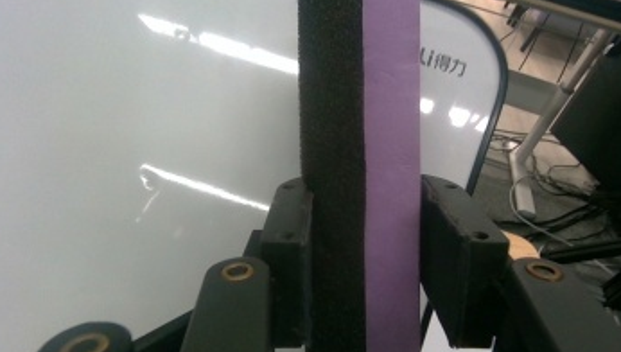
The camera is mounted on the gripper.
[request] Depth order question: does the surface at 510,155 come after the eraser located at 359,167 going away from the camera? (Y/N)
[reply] Y
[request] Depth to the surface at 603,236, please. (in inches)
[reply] 59.1in
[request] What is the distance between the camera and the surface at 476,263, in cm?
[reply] 7.3cm
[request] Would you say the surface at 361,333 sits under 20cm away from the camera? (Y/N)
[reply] Y
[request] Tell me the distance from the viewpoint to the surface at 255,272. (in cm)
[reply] 7.4cm
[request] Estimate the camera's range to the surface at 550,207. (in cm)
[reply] 165.9cm
